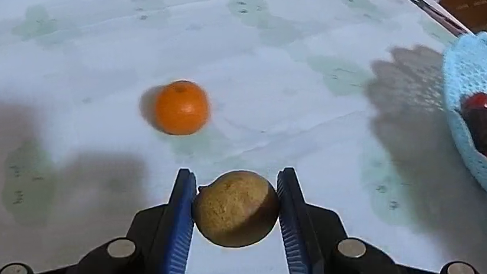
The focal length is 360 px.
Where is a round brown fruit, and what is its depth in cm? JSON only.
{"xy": [238, 209], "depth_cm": 10.2}
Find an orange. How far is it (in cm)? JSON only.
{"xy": [182, 110], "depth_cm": 24.1}
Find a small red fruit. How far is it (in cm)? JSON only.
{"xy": [477, 100], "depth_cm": 27.3}
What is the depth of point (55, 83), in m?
0.279
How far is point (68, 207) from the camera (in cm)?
20.6
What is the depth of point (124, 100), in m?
0.274
